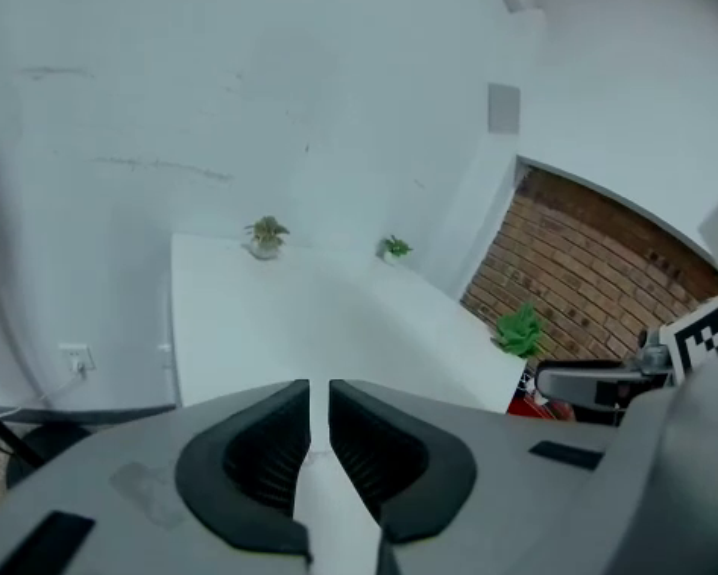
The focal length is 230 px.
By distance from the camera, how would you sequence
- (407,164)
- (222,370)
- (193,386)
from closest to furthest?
(193,386) → (222,370) → (407,164)

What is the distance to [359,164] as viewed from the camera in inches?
22.98

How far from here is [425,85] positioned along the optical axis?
1.834 ft

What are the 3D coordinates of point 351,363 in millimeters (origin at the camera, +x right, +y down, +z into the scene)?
(-9, 106, 314)

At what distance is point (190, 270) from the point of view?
1.022ft

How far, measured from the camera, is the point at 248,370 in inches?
8.93

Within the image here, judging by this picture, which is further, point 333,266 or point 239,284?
point 333,266

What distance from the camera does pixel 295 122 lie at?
0.413m

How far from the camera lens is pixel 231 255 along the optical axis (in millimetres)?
410

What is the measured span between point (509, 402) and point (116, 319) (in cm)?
86.7

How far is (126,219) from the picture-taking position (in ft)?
0.962

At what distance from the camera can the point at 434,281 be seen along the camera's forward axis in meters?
1.123

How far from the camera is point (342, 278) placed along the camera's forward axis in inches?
21.55

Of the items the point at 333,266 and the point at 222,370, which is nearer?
the point at 222,370

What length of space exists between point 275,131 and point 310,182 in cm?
15.3

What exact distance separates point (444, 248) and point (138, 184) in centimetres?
113.5

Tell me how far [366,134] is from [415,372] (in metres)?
0.574

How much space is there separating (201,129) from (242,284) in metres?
0.310

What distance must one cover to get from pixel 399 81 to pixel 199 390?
79.4cm

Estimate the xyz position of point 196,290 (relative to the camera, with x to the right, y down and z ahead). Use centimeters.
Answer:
(-23.6, 0.8, 28.4)

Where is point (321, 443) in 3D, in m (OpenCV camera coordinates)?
(-0.031, 0.150, 0.195)

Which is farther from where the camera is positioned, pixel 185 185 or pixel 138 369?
pixel 138 369

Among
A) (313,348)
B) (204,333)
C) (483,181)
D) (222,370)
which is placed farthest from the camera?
(483,181)
